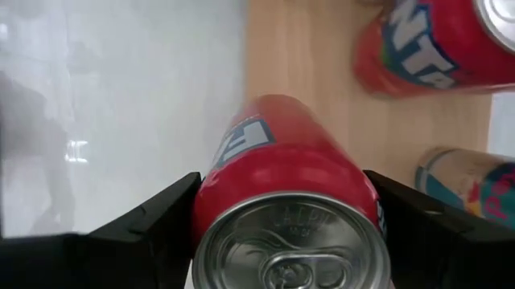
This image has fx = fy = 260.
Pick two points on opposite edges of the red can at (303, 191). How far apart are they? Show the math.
Physical span: about 5.5 cm
Edge pixels: (198, 191), (375, 191)
Span in pixels = 375 - 198 = 177 px
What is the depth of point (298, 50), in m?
0.210
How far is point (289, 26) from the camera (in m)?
0.208
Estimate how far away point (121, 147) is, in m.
0.276
